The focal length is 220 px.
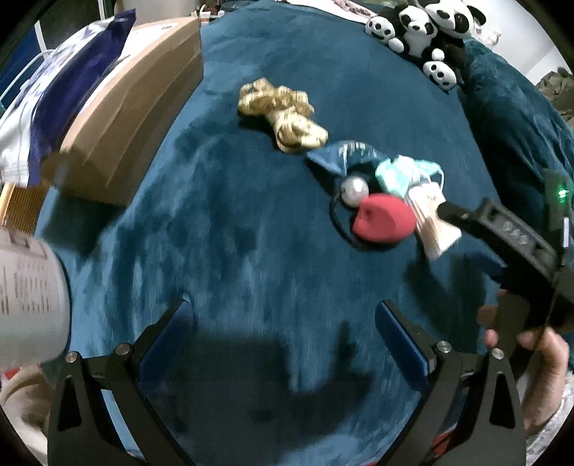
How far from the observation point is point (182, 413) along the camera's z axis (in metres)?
0.105

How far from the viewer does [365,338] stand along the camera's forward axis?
15.0 centimetres

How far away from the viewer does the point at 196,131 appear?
16.0cm

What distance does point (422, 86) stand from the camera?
0.340 meters

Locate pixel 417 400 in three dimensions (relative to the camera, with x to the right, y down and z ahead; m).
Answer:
(0.128, 0.155, 0.143)

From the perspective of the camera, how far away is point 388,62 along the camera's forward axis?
327 mm

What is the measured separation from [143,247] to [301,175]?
12.9 cm

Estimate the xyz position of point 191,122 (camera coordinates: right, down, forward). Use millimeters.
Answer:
(-83, -104, 163)

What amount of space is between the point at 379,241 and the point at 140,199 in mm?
186

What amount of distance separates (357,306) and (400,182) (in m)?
0.114

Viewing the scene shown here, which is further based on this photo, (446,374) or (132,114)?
(132,114)

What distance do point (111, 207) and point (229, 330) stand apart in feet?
0.420

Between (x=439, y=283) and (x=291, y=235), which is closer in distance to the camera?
(x=291, y=235)

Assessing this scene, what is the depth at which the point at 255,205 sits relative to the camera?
6.09 inches

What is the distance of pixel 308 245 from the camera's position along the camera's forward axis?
159 mm

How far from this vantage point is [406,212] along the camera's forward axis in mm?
154

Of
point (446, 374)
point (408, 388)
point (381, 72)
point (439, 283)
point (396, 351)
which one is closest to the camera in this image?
point (446, 374)

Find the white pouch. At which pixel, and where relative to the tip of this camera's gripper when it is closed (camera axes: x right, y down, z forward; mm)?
(430, 218), offset (141, -56, 51)
